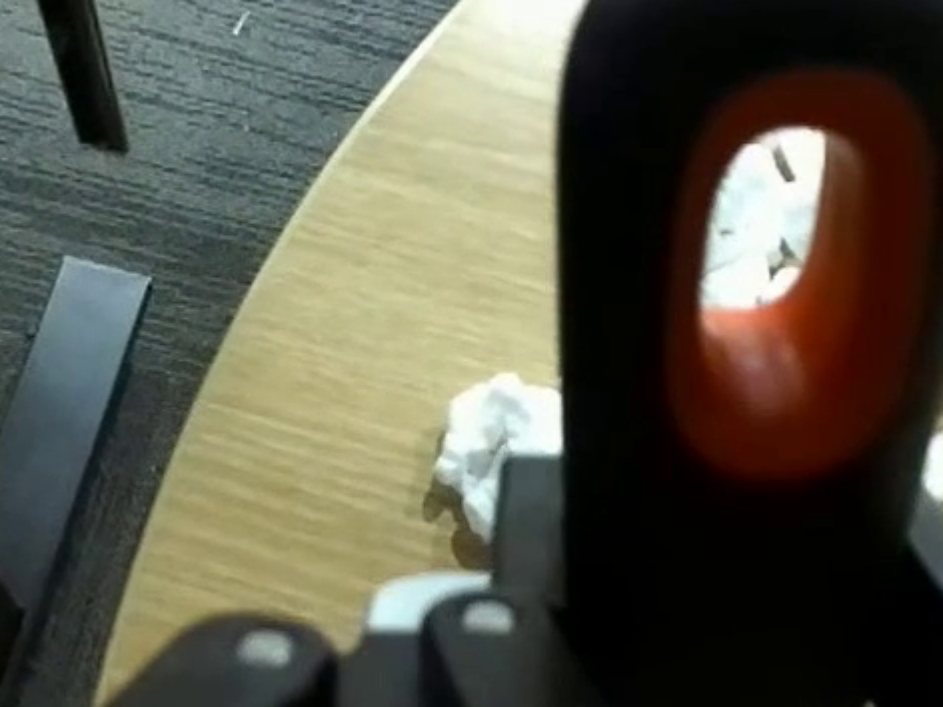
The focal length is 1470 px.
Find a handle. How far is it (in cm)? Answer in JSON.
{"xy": [794, 10], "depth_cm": 10.0}
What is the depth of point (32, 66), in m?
1.324
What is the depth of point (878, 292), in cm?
11.6
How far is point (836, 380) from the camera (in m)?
0.122
